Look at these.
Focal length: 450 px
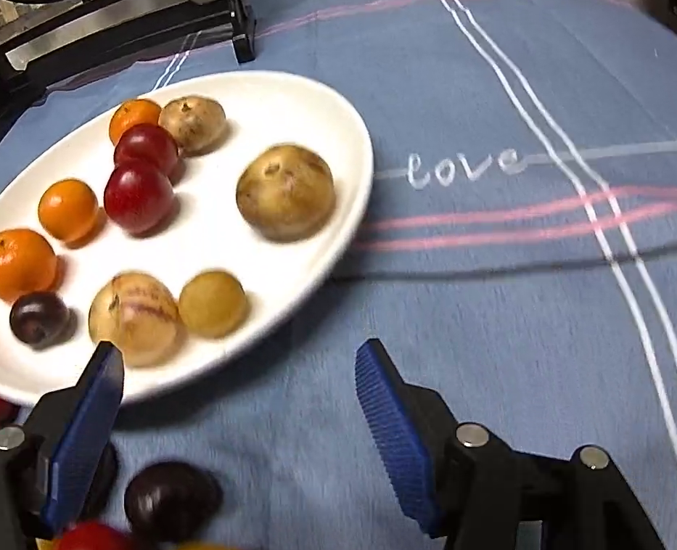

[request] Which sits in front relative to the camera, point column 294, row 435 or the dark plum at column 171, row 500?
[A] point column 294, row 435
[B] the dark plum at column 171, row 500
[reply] B
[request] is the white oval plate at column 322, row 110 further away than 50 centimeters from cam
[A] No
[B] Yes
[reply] A
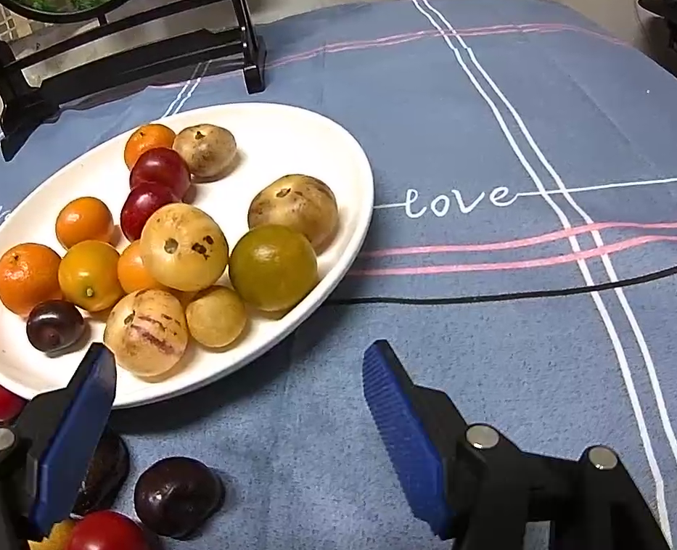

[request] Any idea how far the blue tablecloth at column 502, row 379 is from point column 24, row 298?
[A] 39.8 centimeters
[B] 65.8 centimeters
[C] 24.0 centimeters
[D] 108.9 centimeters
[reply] C
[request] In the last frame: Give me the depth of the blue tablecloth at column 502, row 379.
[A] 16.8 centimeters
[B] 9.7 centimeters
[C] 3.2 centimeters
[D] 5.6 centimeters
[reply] A
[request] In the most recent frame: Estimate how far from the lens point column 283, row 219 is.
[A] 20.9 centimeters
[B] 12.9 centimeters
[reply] A
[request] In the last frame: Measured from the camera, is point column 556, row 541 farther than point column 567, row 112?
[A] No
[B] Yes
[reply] A
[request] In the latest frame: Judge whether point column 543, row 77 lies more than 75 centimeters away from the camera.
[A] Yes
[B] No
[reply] B
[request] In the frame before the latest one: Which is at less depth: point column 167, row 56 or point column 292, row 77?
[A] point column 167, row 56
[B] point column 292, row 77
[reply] B
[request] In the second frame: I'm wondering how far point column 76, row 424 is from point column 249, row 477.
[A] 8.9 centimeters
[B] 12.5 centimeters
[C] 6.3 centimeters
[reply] A
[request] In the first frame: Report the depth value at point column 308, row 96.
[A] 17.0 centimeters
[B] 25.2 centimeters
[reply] B
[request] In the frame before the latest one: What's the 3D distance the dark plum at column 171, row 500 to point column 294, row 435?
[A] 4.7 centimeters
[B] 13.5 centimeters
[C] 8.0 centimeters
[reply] A
